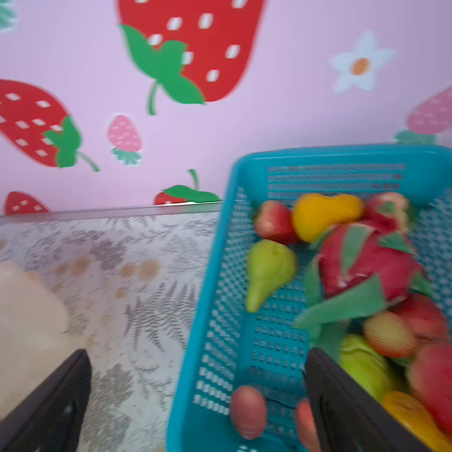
Operator: If this photo were rotated 180 degrees, which side would the orange pear at (322, 213) be on, right or left?
Robot: left
Operator: If the photo were rotated 180 degrees, which side of the dragon fruit at (365, 262) would the green pear at (267, 269) be on, left or right?
Robot: right
Operator: Listing them right to left as the camera sees them, which should I name first, the green pear at (267, 269) or the dragon fruit at (365, 262)?
Robot: the dragon fruit
Operator: After the wrist spins the camera 180 degrees about its viewing axis, where does the teal basket at (428, 156) appear, left or right?
Robot: left
